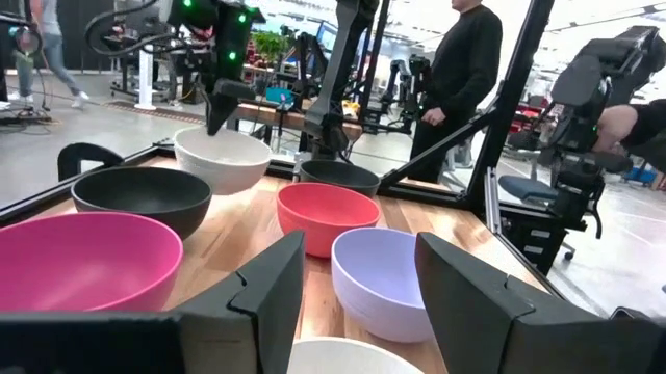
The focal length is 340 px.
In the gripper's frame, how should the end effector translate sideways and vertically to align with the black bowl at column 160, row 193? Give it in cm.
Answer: Left by 25.9 cm, down by 11.2 cm.
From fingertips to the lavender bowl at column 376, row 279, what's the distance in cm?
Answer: 30.3 cm.
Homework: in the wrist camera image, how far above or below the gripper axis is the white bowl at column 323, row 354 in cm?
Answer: Down by 13.0 cm.
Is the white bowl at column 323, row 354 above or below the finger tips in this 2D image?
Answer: Below.
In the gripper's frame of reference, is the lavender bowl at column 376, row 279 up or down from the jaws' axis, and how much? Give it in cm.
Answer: Down by 18.0 cm.
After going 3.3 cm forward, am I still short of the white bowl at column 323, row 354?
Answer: Yes.
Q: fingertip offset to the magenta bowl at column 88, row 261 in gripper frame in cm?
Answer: Left by 23.8 cm, down by 11.2 cm, forward by 17.0 cm.
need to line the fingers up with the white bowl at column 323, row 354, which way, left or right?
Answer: Left.
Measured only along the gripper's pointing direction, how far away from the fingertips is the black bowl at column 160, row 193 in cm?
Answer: 34.8 cm.
